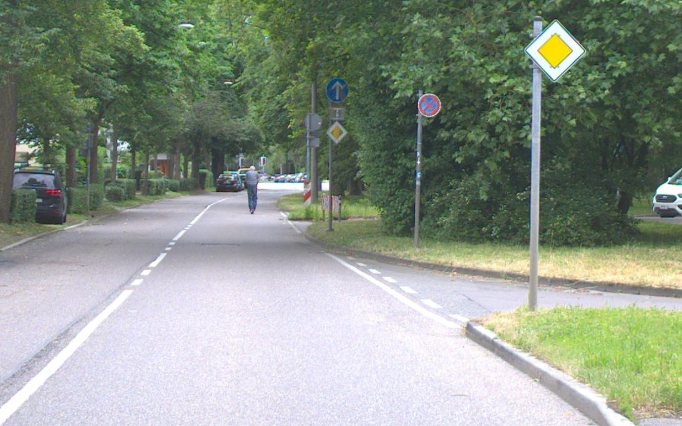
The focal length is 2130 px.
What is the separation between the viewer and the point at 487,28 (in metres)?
38.5

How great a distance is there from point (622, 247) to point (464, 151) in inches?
276

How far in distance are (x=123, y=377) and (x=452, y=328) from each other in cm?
561

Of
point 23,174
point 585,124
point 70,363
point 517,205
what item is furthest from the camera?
point 23,174

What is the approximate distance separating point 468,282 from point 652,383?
1608 centimetres

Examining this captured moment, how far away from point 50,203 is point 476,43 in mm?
21729

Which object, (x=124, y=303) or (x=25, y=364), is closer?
(x=25, y=364)

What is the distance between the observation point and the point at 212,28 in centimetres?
7907

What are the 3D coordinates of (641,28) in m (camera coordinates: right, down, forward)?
(5.38, -3.27, 38.07)

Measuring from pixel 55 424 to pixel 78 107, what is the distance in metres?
47.3

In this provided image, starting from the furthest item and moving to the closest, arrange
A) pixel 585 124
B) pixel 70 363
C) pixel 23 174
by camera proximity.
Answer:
pixel 23 174
pixel 585 124
pixel 70 363

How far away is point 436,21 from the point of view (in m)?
39.1

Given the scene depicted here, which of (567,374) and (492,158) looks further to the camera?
(492,158)

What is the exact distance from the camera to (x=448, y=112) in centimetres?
4201

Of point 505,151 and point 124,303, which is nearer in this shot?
point 124,303

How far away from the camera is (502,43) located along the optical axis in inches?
1559

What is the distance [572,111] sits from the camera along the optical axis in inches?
1728

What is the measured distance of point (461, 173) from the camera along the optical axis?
1689 inches

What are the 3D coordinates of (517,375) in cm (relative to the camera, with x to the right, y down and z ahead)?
(131, 120, 1586)

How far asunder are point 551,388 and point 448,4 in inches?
1111

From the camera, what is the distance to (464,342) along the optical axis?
19.2m

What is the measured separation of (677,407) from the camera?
41.2 feet

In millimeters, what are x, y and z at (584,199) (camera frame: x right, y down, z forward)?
(4565, -254, 39920)
